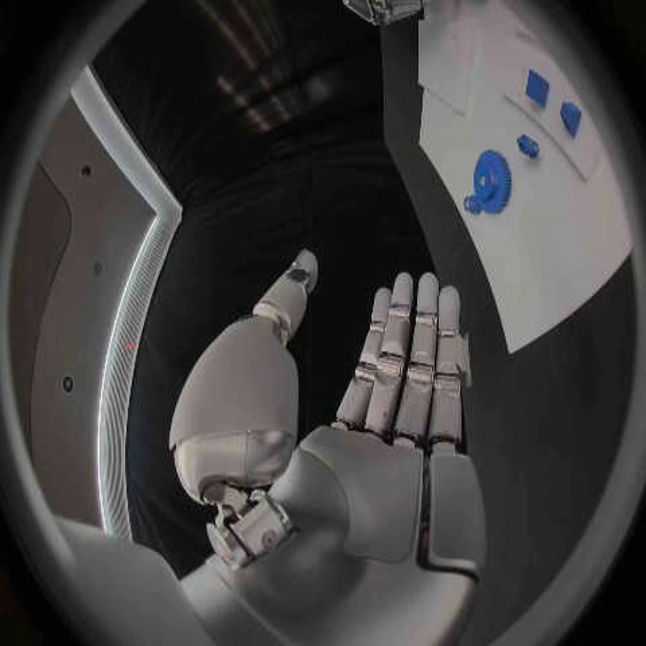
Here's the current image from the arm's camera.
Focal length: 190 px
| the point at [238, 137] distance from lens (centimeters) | 101 |
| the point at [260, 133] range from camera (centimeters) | 102 |
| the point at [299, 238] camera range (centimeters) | 88 |
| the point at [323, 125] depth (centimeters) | 102 |
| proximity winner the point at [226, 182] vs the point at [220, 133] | point at [220, 133] |
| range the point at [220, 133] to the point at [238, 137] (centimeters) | 15 |
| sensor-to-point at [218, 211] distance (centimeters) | 117 |
